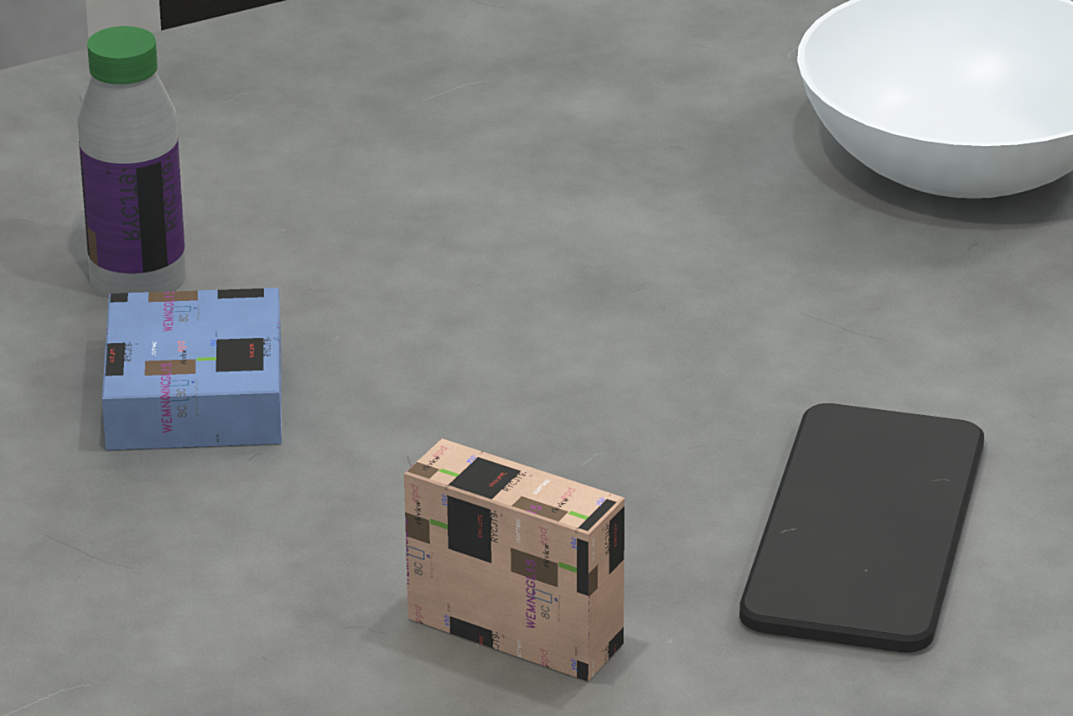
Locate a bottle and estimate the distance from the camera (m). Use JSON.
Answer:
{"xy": [130, 168], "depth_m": 1.710}

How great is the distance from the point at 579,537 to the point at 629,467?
164mm

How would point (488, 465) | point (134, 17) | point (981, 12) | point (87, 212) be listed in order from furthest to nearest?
1. point (134, 17)
2. point (981, 12)
3. point (87, 212)
4. point (488, 465)

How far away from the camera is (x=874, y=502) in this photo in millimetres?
1596

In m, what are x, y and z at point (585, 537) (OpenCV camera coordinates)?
(0.019, 0.068, 1.471)

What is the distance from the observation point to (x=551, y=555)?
4.872ft

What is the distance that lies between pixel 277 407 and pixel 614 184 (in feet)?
0.870

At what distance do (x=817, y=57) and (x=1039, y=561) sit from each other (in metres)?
0.365

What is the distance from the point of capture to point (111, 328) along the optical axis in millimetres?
1677

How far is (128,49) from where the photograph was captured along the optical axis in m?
1.694

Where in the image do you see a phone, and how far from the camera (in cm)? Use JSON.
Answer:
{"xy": [864, 528], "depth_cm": 158.0}

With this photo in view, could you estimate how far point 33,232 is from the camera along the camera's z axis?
1.799m

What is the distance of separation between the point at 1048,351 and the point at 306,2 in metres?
0.481

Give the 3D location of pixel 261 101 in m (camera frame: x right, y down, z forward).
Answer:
(-0.135, -0.126, 1.904)

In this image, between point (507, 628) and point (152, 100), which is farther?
point (152, 100)

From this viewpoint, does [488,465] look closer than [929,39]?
Yes

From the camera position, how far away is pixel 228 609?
1549 mm

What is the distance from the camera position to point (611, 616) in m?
1.510

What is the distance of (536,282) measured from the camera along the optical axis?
69.27 inches
